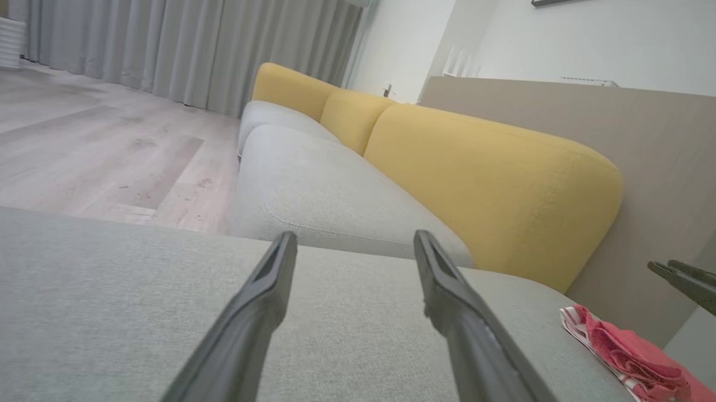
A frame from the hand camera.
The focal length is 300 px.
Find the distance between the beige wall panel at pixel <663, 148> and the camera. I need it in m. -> Approximately 0.735m.
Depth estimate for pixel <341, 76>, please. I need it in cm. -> That's 353.7cm.
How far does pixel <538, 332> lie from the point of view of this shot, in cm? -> 37.8cm, roughly.
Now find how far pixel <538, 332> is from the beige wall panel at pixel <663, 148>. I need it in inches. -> Somewhere around 28.0in.
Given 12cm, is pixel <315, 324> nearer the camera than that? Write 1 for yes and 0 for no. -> 0
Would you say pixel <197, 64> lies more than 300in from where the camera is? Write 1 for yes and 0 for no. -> 0
